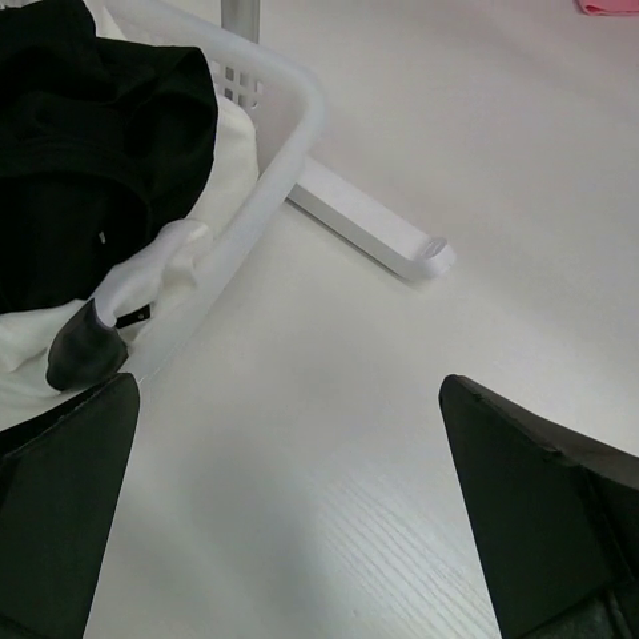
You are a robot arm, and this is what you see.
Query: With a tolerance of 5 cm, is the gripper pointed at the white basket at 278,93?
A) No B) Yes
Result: B
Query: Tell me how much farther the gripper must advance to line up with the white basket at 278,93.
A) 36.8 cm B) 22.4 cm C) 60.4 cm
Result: B
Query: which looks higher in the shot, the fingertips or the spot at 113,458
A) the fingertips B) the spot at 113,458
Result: A
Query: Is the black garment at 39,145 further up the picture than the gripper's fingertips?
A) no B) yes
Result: B
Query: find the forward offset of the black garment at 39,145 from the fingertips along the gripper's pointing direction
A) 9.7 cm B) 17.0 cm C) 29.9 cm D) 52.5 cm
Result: A
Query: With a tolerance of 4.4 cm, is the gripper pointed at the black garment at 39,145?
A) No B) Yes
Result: A
